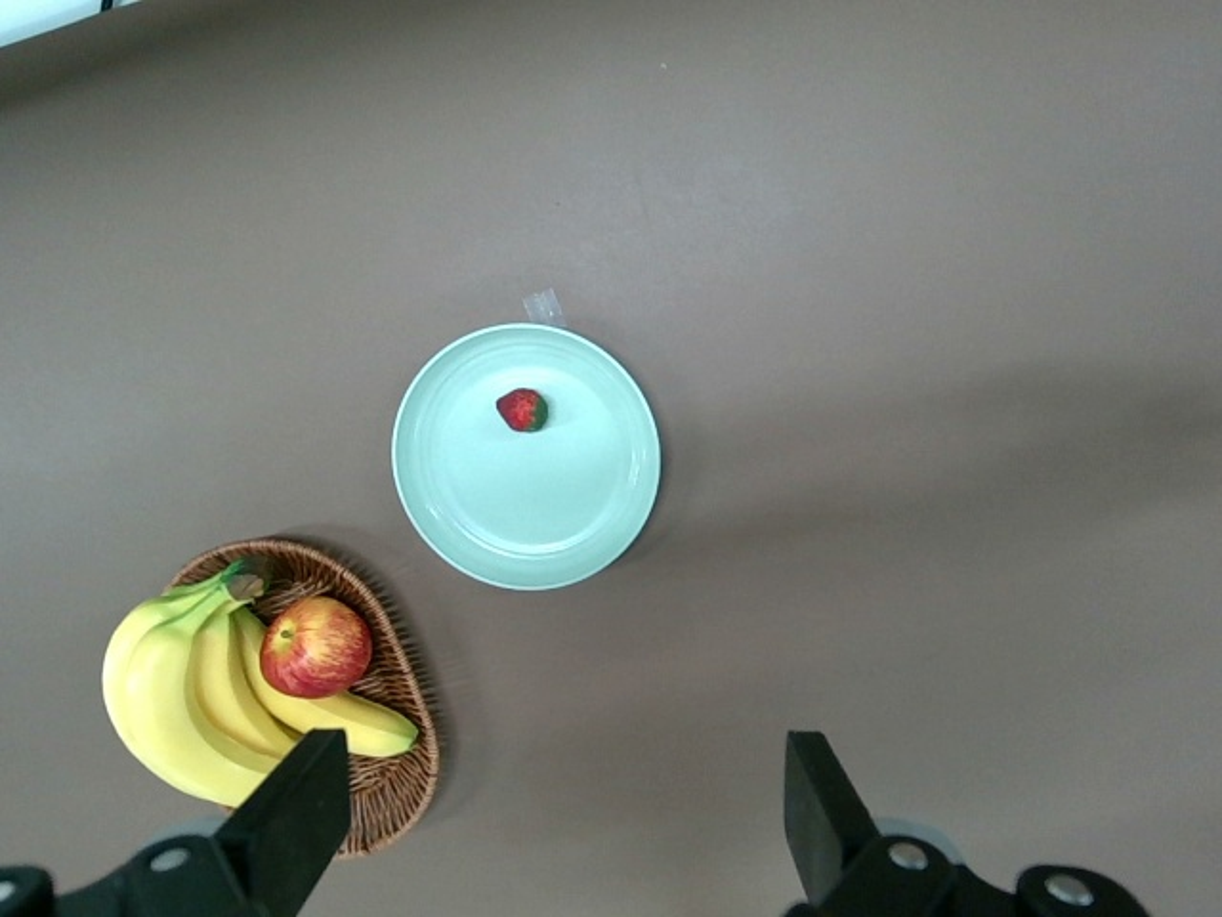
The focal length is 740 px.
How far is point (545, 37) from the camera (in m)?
0.508
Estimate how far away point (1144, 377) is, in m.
0.524
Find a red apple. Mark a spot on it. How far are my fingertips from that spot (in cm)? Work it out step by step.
Where the fingertips would meet: at (570, 746), depth ≈ 16.4 cm
Red apple: at (316, 646), depth ≈ 53.1 cm
Ahead = object depth - fingertip depth = 53.1 - 16.4 = 36.7 cm
Right of the fingertips ≈ -20.7 cm
Down from the fingertips ≈ 6.7 cm
Total distance = sqrt(ahead^2 + right^2 + down^2) = sqrt(36.7^2 + (-20.7)^2 + 6.7^2) = 42.7 cm
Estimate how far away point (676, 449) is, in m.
0.556
